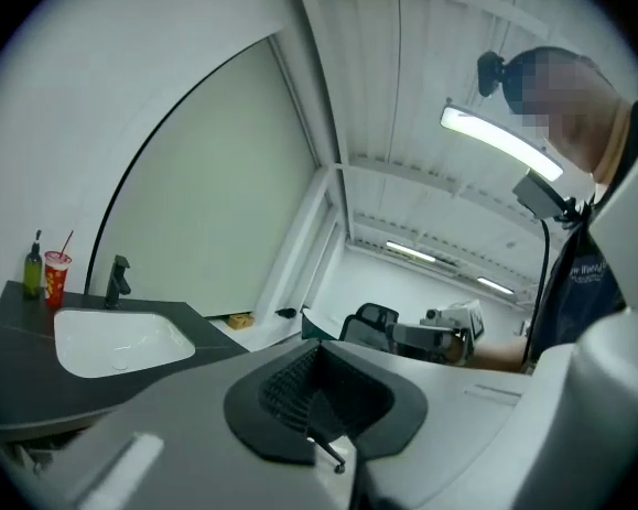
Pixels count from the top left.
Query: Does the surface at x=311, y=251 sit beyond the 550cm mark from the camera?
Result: No.
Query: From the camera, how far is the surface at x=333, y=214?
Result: About 302.4cm.
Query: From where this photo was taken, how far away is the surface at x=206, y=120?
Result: About 65.4cm.
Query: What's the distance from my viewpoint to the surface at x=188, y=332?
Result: About 49.9cm.
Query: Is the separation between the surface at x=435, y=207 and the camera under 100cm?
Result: No.
